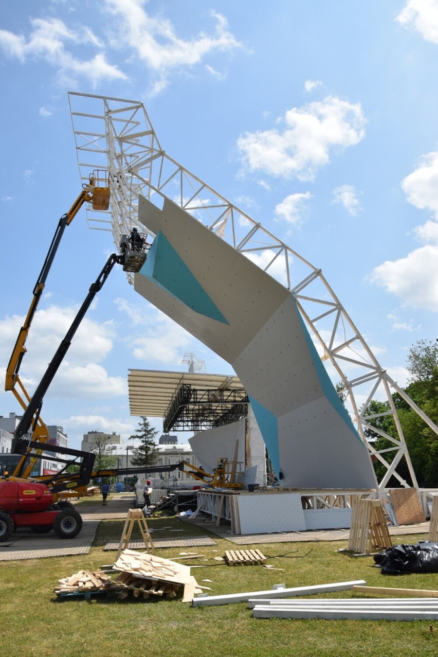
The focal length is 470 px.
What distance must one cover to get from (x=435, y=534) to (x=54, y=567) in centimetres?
884

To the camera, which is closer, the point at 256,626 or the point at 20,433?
the point at 256,626

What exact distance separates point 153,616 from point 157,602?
900 millimetres

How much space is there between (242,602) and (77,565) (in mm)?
5401

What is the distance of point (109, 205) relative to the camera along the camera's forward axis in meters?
21.6

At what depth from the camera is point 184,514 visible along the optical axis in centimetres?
2331

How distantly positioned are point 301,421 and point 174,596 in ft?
41.4

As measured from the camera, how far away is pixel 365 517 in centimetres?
1150

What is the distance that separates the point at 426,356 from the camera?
4844 centimetres

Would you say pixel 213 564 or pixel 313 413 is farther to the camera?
pixel 313 413

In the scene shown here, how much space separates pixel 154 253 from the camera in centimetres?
1975

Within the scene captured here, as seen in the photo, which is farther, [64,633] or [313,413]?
[313,413]

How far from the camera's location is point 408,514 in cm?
1739

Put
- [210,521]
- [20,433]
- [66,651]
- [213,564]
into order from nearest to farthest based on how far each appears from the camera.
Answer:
[66,651]
[213,564]
[20,433]
[210,521]

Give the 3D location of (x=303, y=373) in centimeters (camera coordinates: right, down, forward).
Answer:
(328, 175, 1836)

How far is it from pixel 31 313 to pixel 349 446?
13.1 m

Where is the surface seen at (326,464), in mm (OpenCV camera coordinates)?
(4315, 5484, 18938)

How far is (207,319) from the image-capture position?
855 inches

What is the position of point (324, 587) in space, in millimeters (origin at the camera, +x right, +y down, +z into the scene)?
(1675, 4109, 7461)

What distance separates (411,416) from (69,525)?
43057 mm

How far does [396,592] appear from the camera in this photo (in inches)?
270

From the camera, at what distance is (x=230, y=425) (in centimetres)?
3691

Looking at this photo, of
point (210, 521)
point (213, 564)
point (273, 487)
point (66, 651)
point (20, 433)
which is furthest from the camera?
point (273, 487)
